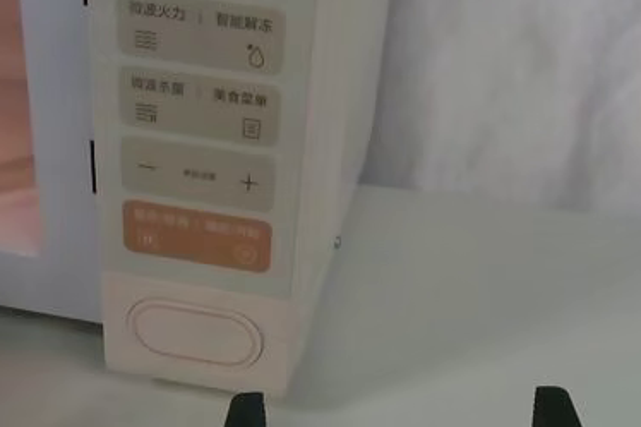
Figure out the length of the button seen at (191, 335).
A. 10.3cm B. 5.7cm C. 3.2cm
B

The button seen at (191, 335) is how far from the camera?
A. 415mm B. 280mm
B

